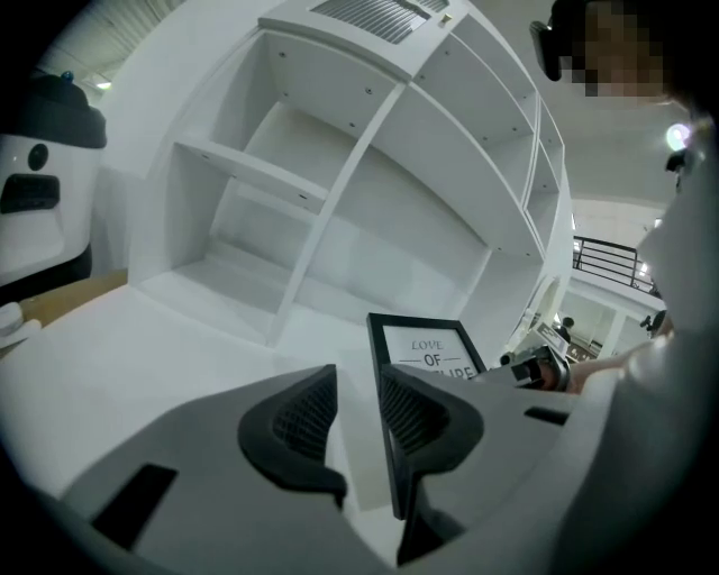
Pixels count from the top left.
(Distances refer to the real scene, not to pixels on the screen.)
Operator: distance point [388, 235] and point [264, 261]
Robot: 377 mm.
Operator: distance point [499, 184] and point [399, 163]
Robot: 293 mm.
Operator: distance point [224, 319] and point [381, 270]
Robot: 455 mm.
